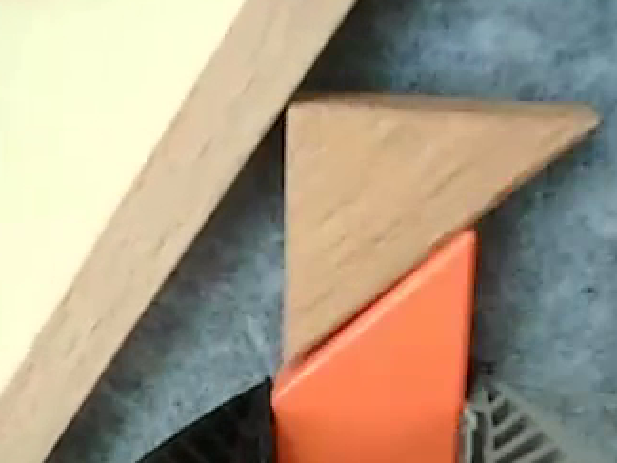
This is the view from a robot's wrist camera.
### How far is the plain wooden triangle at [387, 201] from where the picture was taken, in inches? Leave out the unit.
4.0

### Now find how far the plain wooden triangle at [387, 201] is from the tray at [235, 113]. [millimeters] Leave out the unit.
20

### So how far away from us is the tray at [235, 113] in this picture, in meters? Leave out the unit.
0.099

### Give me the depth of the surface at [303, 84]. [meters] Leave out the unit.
0.106

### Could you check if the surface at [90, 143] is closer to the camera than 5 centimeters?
No

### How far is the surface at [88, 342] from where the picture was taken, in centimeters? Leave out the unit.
11.3

